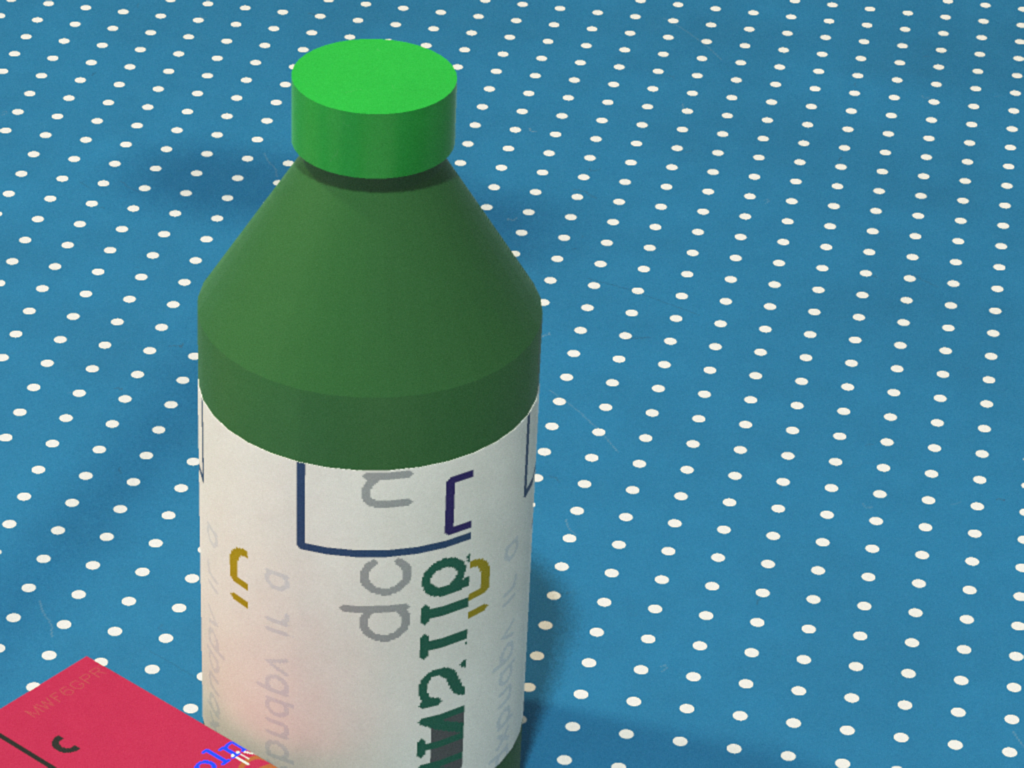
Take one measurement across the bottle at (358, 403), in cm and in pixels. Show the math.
Actual size ≈ 6.4 cm
Edges: (198, 403), (538, 403)
Size in pixels = 538 - 198 = 340 px
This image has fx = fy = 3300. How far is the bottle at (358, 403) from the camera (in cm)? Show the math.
Depth = focal length * actual size / size in pixels = 3300 * 6.4 / 340 = 62.1 cm
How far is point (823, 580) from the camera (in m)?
0.744
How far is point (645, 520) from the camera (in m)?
0.762
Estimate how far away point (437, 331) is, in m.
0.599
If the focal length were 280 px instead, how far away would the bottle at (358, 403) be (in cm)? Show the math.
Depth = focal length * actual size / size in pixels = 280 * 6.4 / 340 = 5.3 cm
